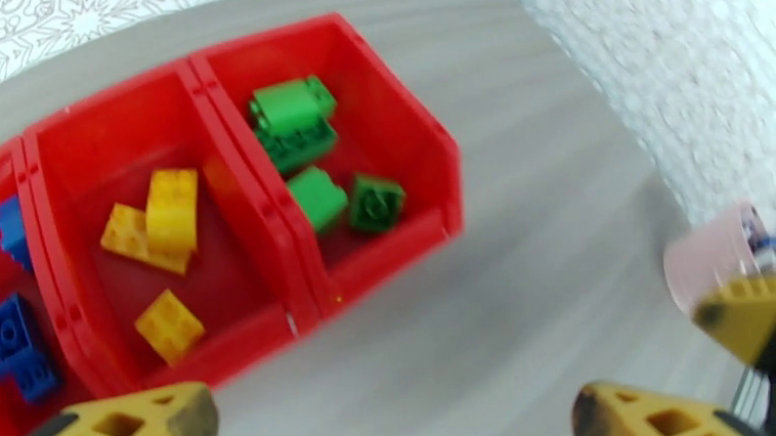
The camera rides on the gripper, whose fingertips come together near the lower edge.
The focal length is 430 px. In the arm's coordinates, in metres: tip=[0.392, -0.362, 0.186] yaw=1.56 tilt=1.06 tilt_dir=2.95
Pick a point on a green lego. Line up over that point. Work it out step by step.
Green lego: pixel (321, 200)
Spot straight below the gripper: (297, 430)
Offset right in the picture ~ 0.000 m
Offset up in the picture ~ 0.138 m
Picture right, in the arm's axes = (cos(yaw), sin(yaw)) = (cos(1.56), sin(1.56)) = (0.011, 1.000)
Picture up, in the arm's axes = (-sin(yaw), cos(yaw)) = (-1.000, 0.011)
Move = offset right * picture right + offset up * picture up = 0.000 * (0.011, 1.000) + 0.138 * (-1.000, 0.011) = (-0.138, 0.002) m
Goal = tip + move = (0.392, -0.362) + (-0.138, 0.002) = (0.254, -0.360) m
Distance to move = sqrt((-0.138)**2 + 0.002**2) = 0.138 m
Already lined up (within 0.02 m)? 0.138 >= 0.02, so no
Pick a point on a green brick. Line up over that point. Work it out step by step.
Green brick: pixel (288, 107)
Spot straight below the gripper: (297, 430)
Offset right in the picture ~ -0.032 m
Offset up in the picture ~ 0.202 m
Picture right, in the arm's axes = (cos(yaw), sin(yaw)) = (cos(1.56), sin(1.56)) = (0.011, 1.000)
Picture up, in the arm's axes = (-sin(yaw), cos(yaw)) = (-1.000, 0.011)
Move = offset right * picture right + offset up * picture up = -0.032 * (0.011, 1.000) + 0.202 * (-1.000, 0.011) = (-0.202, -0.030) m
Goal = tip + move = (0.392, -0.362) + (-0.202, -0.030) = (0.190, -0.392) m
Distance to move = sqrt((-0.202)**2 + (-0.030)**2) = 0.204 m
Already lined up (within 0.02 m)? 0.204 >= 0.02, so no
